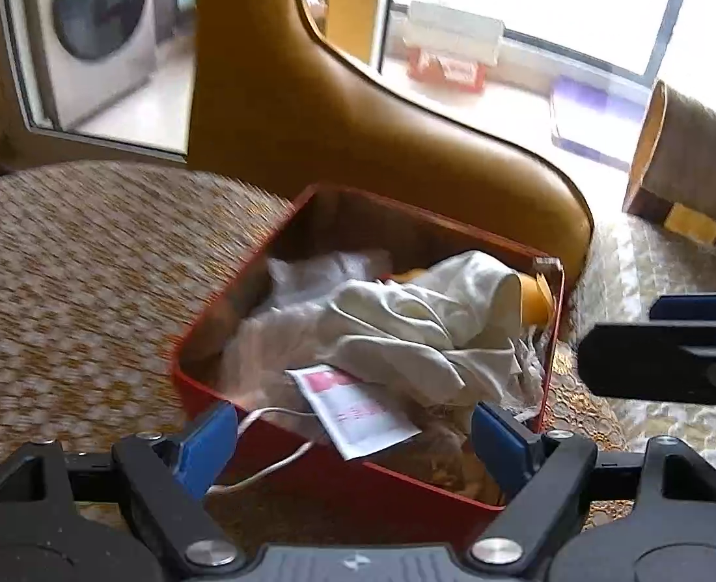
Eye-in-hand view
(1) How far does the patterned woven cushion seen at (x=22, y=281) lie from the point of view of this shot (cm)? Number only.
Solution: 31.3
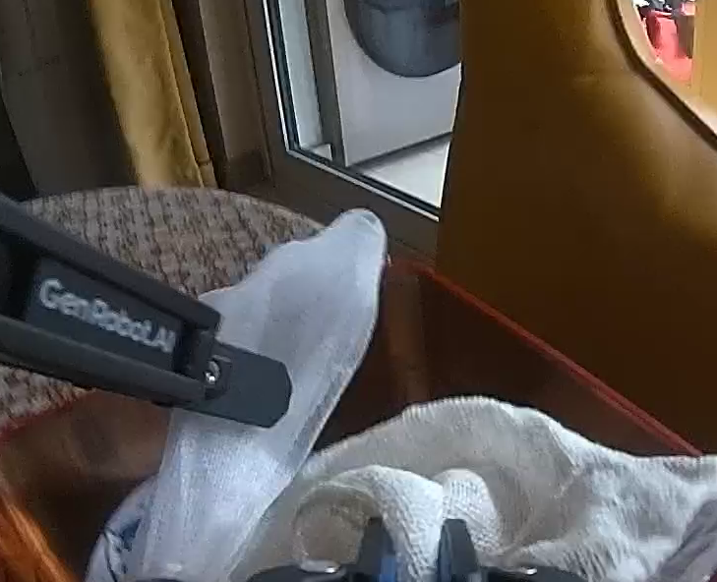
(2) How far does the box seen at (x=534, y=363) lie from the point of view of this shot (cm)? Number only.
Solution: 23.0
